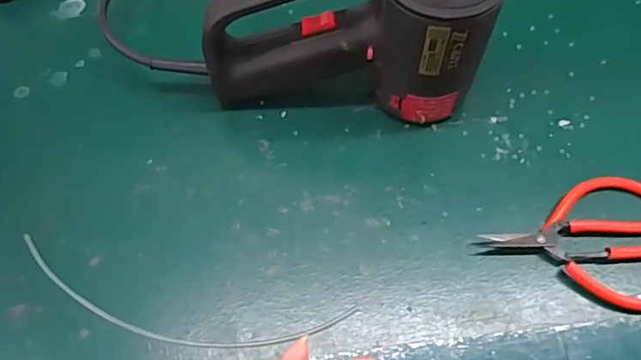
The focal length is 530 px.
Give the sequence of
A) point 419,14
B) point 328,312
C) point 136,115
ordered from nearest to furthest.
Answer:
1. point 419,14
2. point 328,312
3. point 136,115

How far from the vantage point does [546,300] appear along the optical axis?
0.319 meters

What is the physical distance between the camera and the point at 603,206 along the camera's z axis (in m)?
0.342

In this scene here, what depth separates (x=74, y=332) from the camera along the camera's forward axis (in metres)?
0.309

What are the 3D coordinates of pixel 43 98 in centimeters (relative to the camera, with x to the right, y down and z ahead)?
(-21.1, -6.2, 39.1)

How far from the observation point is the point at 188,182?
355 mm

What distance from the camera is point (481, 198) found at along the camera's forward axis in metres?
0.349

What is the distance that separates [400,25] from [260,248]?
0.526 ft

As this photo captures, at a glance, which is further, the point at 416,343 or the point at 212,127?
the point at 212,127

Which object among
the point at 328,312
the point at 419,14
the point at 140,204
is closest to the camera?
the point at 419,14

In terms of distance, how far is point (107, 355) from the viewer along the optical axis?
30.2 cm

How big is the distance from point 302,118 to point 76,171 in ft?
0.533

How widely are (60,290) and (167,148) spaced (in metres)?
0.115

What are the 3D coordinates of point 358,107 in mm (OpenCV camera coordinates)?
(27, -52, 382)

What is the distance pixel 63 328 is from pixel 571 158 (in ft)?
1.113

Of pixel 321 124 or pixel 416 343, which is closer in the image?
pixel 416 343

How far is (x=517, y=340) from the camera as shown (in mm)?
310

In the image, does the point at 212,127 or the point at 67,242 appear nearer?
the point at 67,242

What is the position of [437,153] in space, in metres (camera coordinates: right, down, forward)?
(0.079, -0.019, 0.365)

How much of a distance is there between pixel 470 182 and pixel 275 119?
0.463 ft

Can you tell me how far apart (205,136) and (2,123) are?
0.500ft

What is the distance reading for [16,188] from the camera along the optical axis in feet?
1.171

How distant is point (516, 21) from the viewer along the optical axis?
0.413 meters
